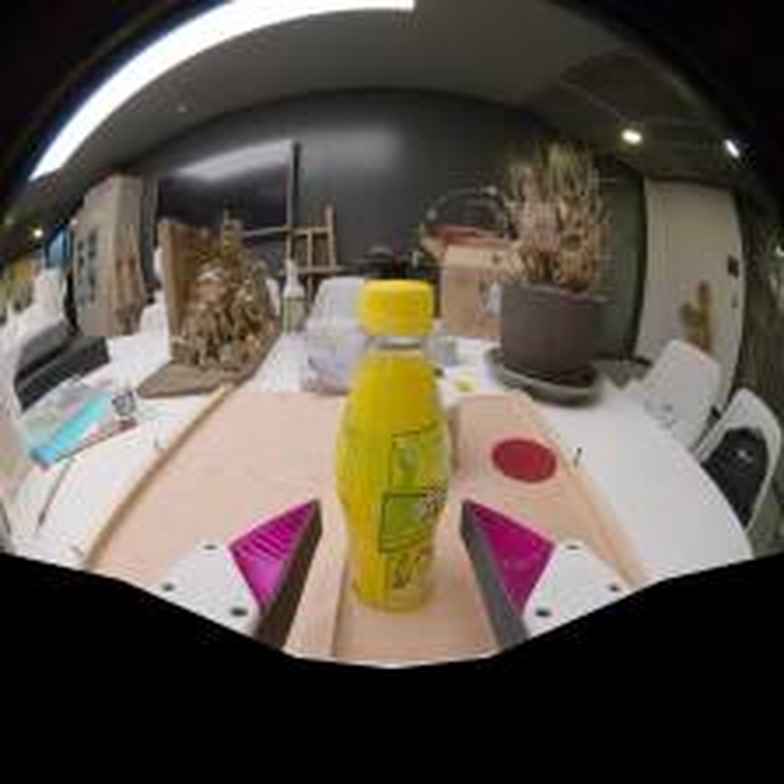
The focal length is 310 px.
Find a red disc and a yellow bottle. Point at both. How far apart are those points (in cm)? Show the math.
Red disc: at (516, 460), depth ≈ 36.4 cm
Yellow bottle: at (393, 446), depth ≈ 12.8 cm
Gap across the image ≈ 17.1 cm
Depth gap = 36.4 - 12.8 = 23.6 cm
Straight-line distance = √(gap across the image² + depth gap²) = √(17.1² + 23.6²) = 29.1 cm
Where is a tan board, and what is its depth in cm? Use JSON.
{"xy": [260, 456], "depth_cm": 36.8}
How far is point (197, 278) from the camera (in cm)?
64.2
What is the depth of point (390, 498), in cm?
13.4
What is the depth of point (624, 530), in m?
0.237
